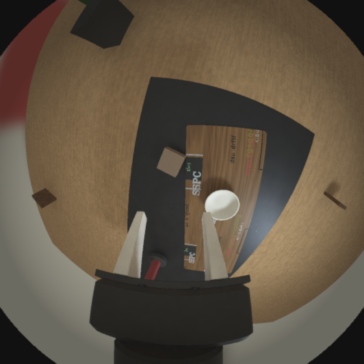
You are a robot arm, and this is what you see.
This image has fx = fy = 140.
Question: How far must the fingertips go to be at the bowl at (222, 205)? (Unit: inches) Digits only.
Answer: 12.6

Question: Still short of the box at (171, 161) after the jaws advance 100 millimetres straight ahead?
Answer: Yep

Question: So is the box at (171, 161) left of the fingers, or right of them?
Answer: left

